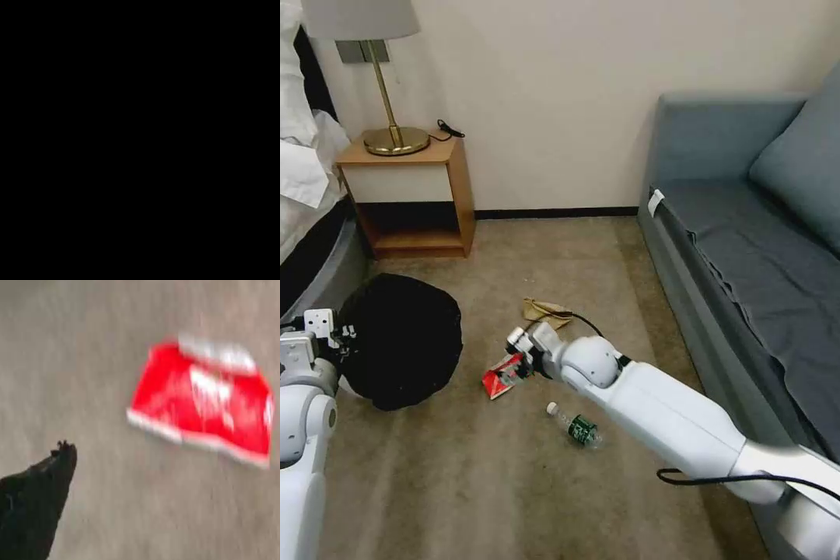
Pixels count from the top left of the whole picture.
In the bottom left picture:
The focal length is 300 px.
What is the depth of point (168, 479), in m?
0.333
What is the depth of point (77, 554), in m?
0.300
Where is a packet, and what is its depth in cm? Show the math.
Location: (202, 396)
Edge pixels: (141, 374), (274, 414)
Size in the image = sqrt((274 - 141)^2 + (414 - 374)^2) = 139 px
Actual size: about 15.4 cm
Depth = focal length * actual size / size in the image = 300 * 15.4 / 139 = 33.2 cm
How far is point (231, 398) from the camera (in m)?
0.329
